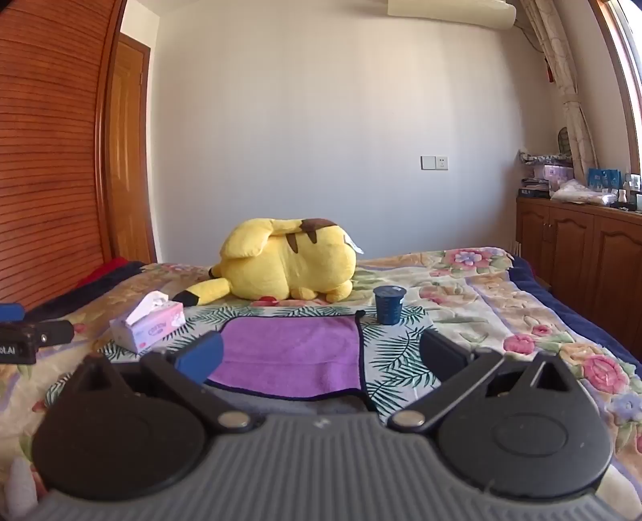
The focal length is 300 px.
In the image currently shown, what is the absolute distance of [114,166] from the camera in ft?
4.657

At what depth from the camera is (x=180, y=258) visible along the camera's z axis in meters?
1.918

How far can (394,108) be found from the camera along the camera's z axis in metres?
1.541

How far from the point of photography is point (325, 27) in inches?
56.54

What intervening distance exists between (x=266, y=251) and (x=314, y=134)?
3.692ft

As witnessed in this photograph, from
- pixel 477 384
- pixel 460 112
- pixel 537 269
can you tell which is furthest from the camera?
pixel 460 112

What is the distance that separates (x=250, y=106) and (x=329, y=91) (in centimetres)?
49.5

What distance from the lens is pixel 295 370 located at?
0.428 m

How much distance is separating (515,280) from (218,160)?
1722 mm

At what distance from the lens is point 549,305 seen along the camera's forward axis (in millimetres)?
582

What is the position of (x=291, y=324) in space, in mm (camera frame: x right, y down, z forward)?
(-63, 124, 586)

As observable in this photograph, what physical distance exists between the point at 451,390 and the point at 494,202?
1899 millimetres

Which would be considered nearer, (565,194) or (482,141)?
(565,194)

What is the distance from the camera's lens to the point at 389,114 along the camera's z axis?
1.555 metres

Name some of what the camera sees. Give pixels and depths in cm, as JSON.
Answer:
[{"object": "towel", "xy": [293, 353], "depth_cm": 47.8}]

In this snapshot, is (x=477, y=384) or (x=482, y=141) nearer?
(x=477, y=384)

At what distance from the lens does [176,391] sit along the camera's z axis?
0.208 ft

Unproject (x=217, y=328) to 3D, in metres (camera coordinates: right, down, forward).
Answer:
(-0.221, 0.137, 0.585)
